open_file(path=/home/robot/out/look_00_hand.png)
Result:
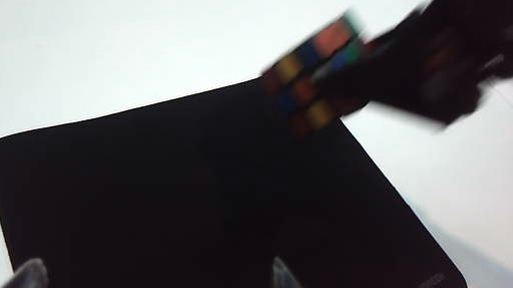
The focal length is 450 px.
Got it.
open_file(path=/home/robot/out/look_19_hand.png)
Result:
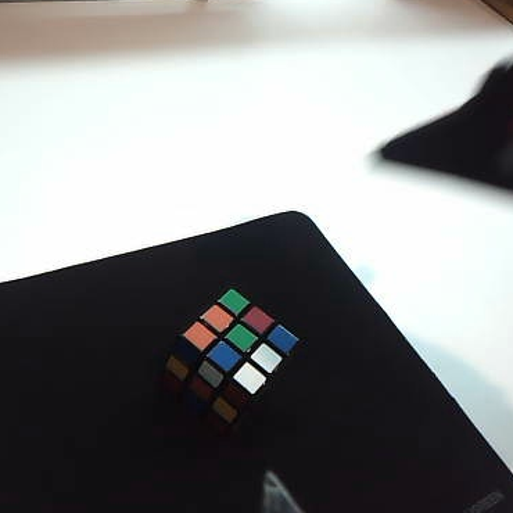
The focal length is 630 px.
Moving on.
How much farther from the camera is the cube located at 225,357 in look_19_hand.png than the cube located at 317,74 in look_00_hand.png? 5.7 cm
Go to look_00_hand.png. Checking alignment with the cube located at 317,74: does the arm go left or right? right
